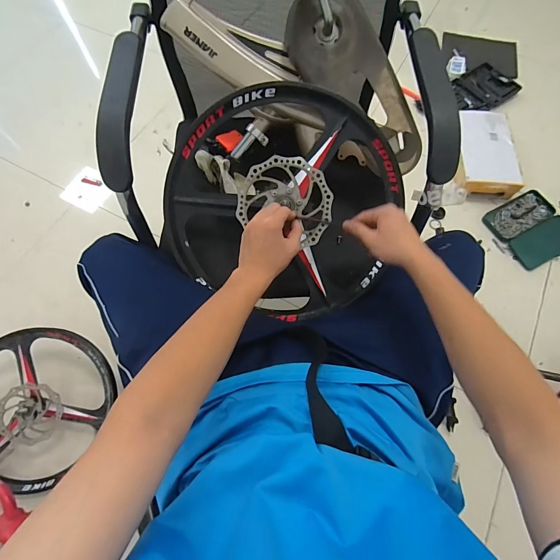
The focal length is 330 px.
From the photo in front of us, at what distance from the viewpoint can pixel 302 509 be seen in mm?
265

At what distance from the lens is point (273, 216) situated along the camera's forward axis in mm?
453

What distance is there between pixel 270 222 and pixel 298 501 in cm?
31.9

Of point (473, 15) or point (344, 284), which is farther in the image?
point (473, 15)

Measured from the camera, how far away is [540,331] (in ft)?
3.425

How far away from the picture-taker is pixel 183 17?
0.560m

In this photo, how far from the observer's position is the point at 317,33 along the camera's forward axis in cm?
56.7

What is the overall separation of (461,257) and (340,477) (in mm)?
468

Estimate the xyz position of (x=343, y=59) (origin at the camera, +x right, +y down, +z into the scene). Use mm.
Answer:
(112, -390, 581)

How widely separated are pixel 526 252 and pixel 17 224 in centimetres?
178.5

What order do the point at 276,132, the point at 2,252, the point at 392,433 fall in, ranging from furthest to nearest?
the point at 2,252
the point at 276,132
the point at 392,433

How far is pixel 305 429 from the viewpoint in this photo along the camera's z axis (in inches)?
13.54

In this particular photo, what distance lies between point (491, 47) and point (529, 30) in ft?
0.775

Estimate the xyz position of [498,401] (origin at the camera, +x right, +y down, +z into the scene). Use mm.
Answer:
(209, 116, 313)

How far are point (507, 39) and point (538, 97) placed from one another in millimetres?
392

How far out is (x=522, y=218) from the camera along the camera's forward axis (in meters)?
1.154

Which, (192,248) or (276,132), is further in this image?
(276,132)

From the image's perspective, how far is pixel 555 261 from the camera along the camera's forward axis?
43.37 inches

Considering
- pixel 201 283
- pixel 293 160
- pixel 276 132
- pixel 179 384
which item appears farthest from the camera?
pixel 276 132

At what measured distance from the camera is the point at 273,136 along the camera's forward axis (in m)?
0.720

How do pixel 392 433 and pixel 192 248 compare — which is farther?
pixel 192 248

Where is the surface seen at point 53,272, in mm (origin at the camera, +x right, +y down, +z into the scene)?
(-783, -26, 1133)

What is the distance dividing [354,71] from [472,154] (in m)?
0.858
